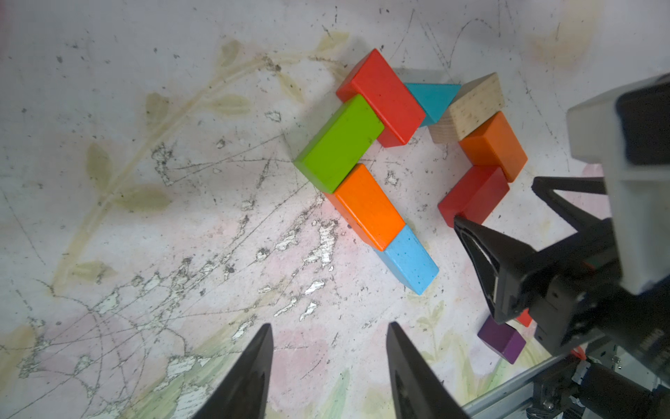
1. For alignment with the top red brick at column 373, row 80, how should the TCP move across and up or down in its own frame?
The sideways and vertical offset from the gripper's axis to the top red brick at column 373, row 80 is 2.9 cm right and 8.6 cm up.
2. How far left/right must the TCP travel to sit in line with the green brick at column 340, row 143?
Roughly 0.7 cm right for the green brick at column 340, row 143.
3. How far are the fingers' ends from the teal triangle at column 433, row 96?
roughly 17.1 cm
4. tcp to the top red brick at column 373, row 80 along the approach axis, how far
11.6 cm or so.
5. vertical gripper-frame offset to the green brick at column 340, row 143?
Jog 5.1 cm up.
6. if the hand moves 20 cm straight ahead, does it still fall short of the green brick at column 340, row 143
No
